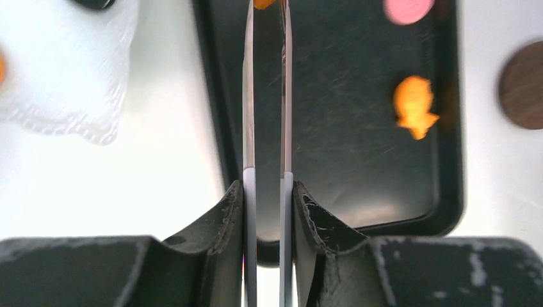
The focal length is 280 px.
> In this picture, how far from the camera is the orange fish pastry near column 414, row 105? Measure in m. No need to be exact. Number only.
0.27
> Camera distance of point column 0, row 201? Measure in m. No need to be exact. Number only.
0.28
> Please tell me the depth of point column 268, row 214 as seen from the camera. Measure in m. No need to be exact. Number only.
0.30
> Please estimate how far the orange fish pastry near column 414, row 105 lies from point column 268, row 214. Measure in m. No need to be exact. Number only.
0.18
